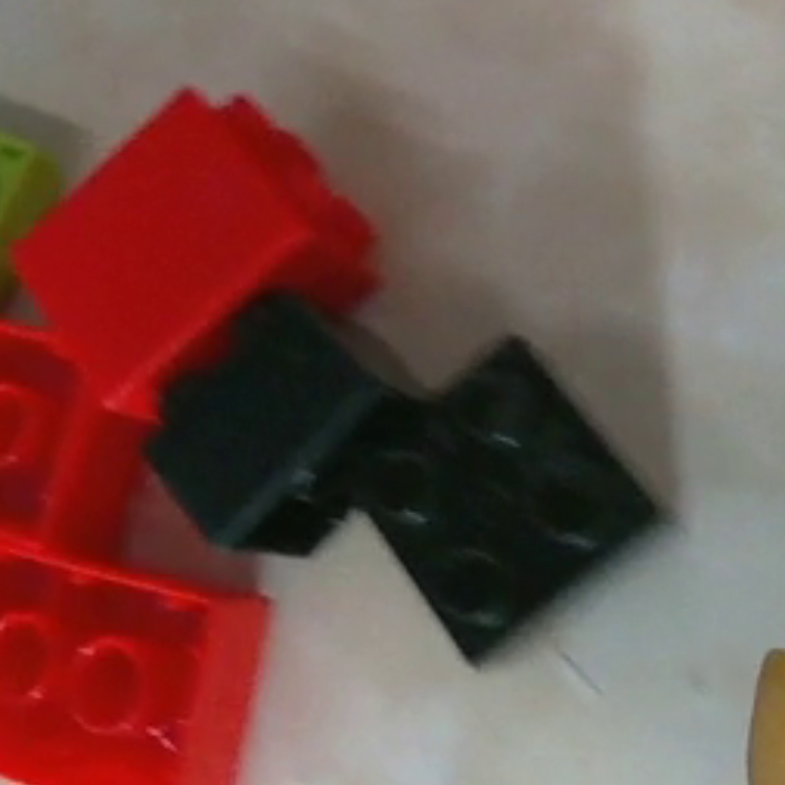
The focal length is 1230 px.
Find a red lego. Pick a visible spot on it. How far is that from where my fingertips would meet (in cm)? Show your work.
Where the fingertips would meet: pixel (365, 713), depth ≈ 9.3 cm
Red lego: pixel (113, 674), depth ≈ 17.3 cm
Forward = object depth − fingertip depth = 17.3 − 9.3 = 8.0 cm
Right of the fingertips ≈ -3.5 cm
Down from the fingertips ≈ 2.5 cm
Straight-line distance = √(forward² + right² + down²) = √(8.0² + (-3.5)² + 2.5²) = 9.1 cm
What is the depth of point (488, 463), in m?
0.159
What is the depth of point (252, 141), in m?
0.176
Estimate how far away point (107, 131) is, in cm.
22.3
